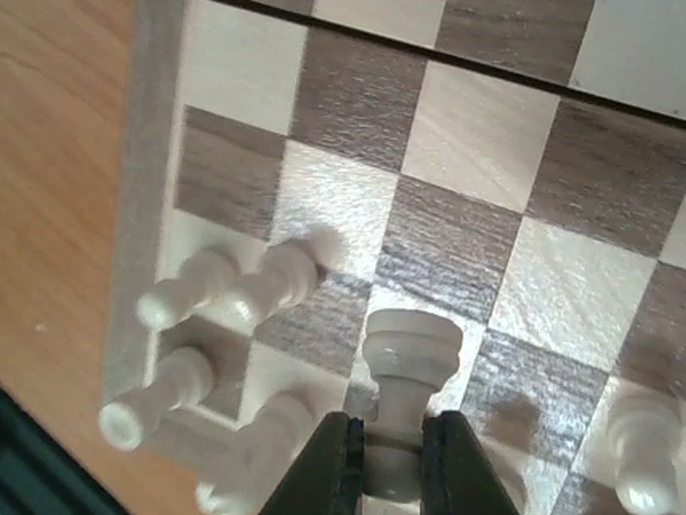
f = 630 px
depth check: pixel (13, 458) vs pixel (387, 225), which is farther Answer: Pixel (13, 458).
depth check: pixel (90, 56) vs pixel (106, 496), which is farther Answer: Pixel (106, 496).
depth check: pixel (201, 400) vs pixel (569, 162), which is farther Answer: Pixel (201, 400).
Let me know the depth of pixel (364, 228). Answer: 15.8 cm.
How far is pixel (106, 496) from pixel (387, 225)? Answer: 19.2 cm.
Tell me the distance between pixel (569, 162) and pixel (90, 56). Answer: 15.7 cm.
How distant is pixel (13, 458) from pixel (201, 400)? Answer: 14.9 cm.
